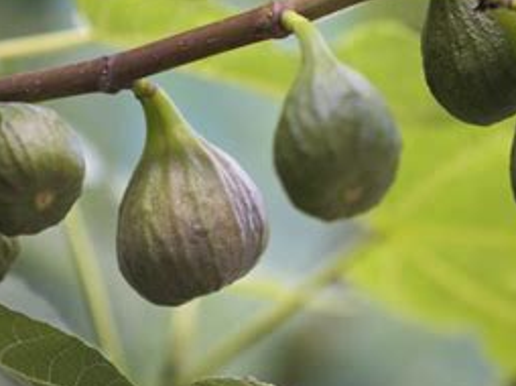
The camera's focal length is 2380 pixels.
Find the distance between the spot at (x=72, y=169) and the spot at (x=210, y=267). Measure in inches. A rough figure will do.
Straight line: 2 in.
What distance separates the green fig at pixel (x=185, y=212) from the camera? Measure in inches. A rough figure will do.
It's roughly 25 in from the lens.
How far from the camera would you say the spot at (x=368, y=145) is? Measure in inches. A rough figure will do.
The camera is 24 in from the spot at (x=368, y=145).
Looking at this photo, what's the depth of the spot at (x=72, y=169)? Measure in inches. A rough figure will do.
25 in, roughly.
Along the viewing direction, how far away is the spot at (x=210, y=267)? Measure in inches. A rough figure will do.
About 25 in.
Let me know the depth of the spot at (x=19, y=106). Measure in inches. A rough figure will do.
25 in.
